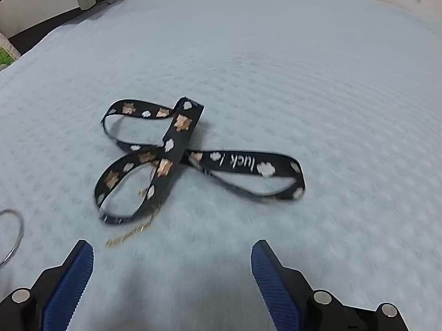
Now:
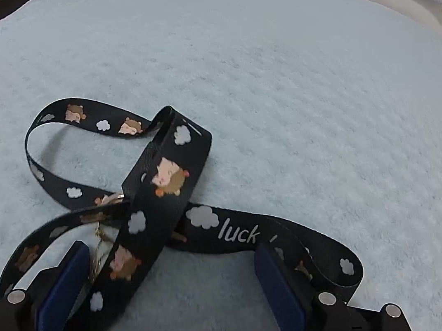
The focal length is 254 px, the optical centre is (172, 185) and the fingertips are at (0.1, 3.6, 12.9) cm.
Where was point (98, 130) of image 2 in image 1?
[143, 117]
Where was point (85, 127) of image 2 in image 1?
[135, 116]
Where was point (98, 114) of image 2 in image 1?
[142, 108]
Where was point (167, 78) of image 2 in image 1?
[181, 85]
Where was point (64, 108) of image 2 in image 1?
[121, 105]
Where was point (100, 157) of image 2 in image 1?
[147, 130]
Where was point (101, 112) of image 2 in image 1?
[144, 106]
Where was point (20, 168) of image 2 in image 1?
[95, 143]
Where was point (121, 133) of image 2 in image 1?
[157, 116]
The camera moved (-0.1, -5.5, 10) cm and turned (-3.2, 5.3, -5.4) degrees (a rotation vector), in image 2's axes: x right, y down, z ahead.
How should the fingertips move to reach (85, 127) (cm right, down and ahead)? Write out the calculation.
Same point in image 1: (135, 116)
Lens distortion: too large to triangulate
Depth by eye: about 14.7 cm
Right of the camera: about -5.4 cm
Down from the camera: about -3.5 cm
Offset = (right, down, depth) - fingertips = (-5.4, -3.5, 14.7) - (0.1, 3.6, 12.9) = (-5.5, -7.1, 1.8) cm
Between the fingers? no
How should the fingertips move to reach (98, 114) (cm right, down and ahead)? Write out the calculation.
Same point in image 1: (142, 108)
Lens distortion: too large to triangulate
Depth by eye: about 14.6 cm
Right of the camera: about -4.5 cm
Down from the camera: about -4.3 cm
Offset = (right, down, depth) - fingertips = (-4.5, -4.3, 14.6) - (0.1, 3.6, 12.9) = (-4.6, -7.9, 1.7) cm
Between the fingers? no
